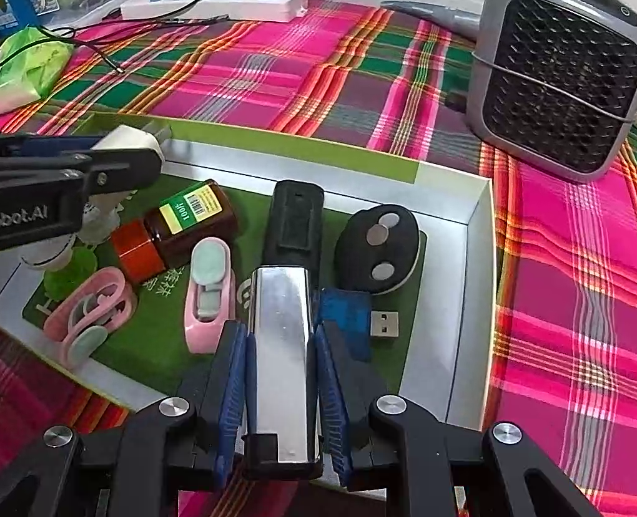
Input: From the camera's point of view, which is nearer: the point at (130, 304) or the point at (327, 339)? Tell me briefly.
Output: The point at (327, 339).
Input: What's the length of the vector from the point at (327, 339) to the point at (409, 166)? Roughly is fine. Answer in a sentence.
Output: I'd say 11 centimeters.
Input: Pick the farther one: the point at (187, 236) or the point at (423, 411). Answer in a sentence.
Output: My answer is the point at (187, 236).
